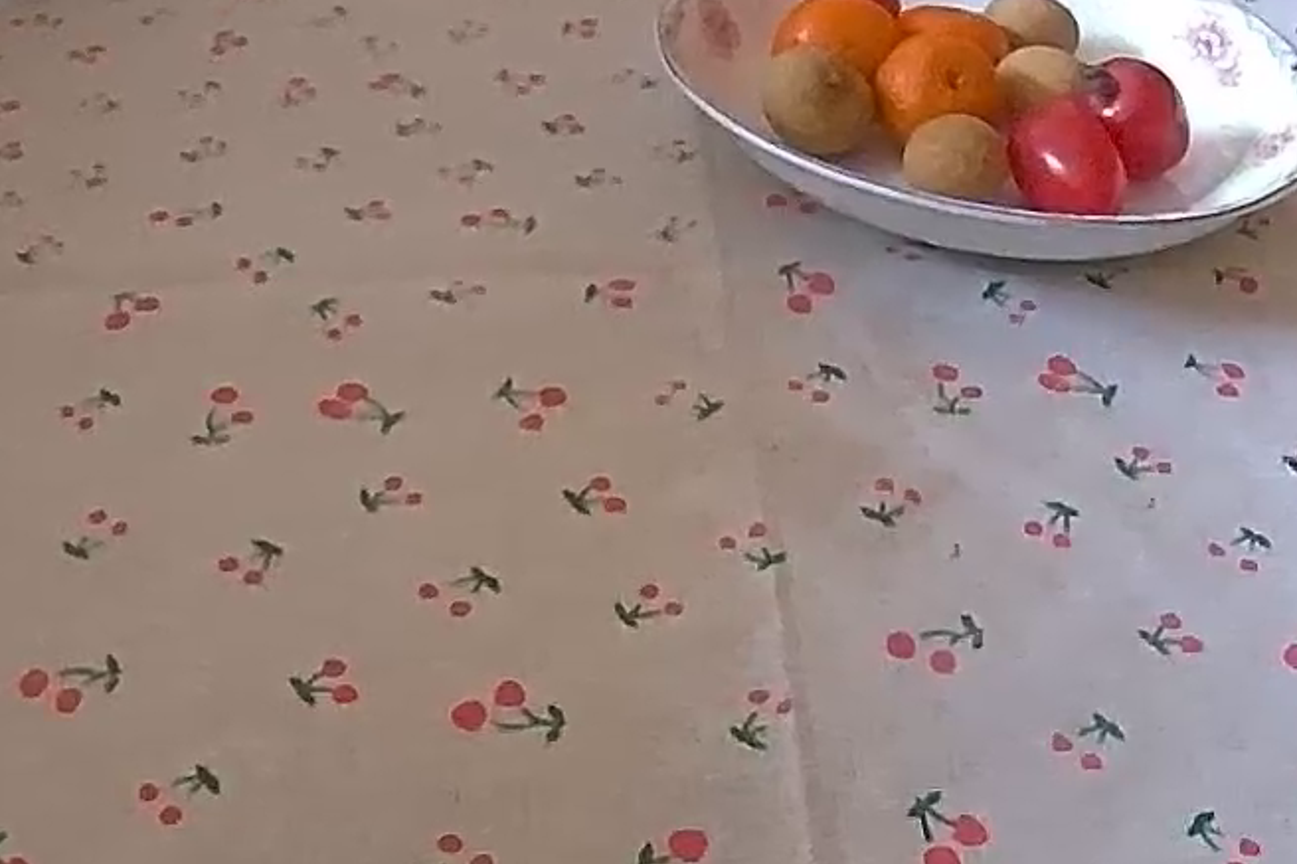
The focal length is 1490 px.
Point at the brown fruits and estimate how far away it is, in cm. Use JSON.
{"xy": [821, 99], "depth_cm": 35.2}
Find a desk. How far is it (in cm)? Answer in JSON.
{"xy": [382, 532], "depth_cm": 28.8}
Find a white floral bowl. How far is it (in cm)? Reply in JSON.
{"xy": [1256, 184], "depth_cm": 33.2}
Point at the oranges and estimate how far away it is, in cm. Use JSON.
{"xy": [934, 84], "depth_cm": 35.0}
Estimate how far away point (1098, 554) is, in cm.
28.4
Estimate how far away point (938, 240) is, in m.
0.333
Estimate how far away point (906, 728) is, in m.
0.255
